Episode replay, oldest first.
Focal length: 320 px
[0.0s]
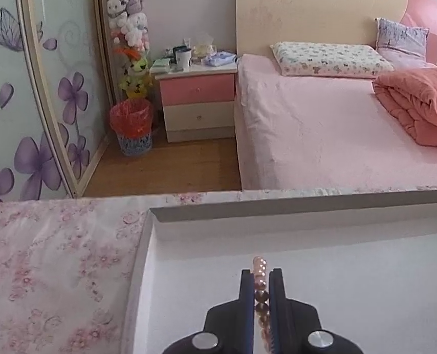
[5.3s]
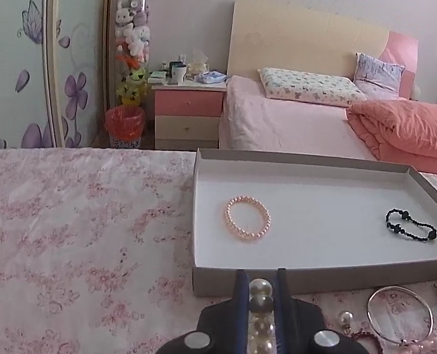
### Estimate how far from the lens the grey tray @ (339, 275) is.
0.24 m.

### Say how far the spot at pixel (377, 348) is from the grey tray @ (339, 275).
0.07 m.

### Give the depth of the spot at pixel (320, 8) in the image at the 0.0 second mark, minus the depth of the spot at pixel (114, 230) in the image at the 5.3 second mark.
1.44 m.

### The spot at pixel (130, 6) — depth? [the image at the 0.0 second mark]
1.65 m.

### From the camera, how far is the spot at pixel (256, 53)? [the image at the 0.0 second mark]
1.93 m.

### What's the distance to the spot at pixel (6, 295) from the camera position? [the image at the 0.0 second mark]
0.22 m.

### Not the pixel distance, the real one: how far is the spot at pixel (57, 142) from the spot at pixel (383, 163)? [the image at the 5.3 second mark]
1.55 m.

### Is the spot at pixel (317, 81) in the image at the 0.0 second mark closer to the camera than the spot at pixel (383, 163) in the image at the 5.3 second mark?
Nope.

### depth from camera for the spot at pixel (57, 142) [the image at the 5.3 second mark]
1.51 m.

